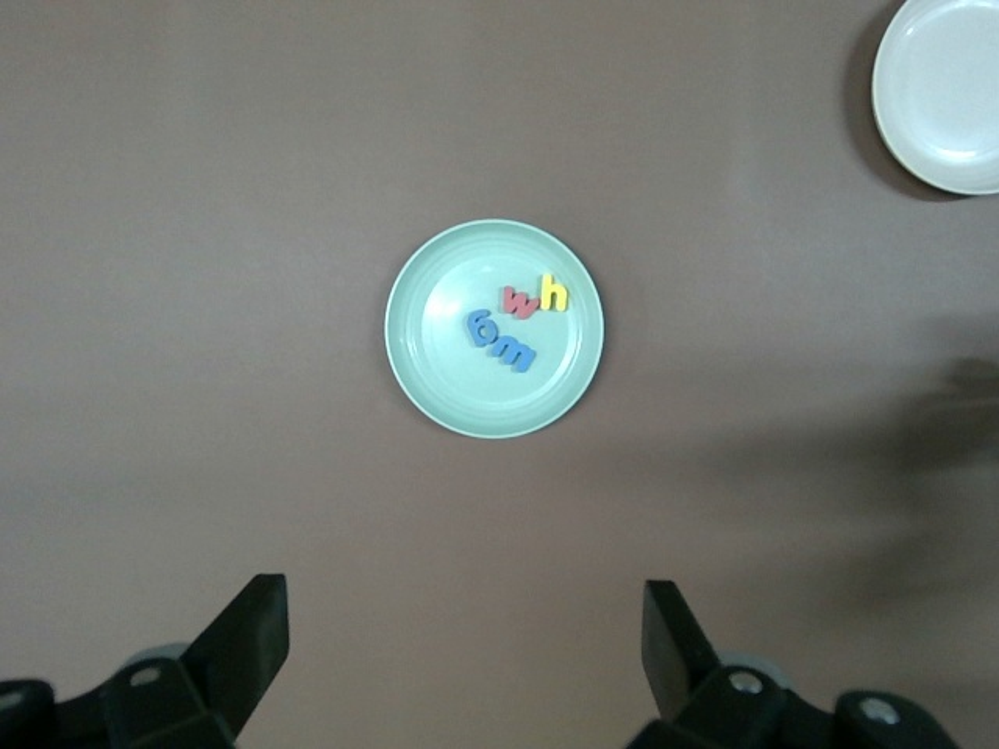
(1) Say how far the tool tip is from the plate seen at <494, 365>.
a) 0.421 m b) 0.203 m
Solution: a
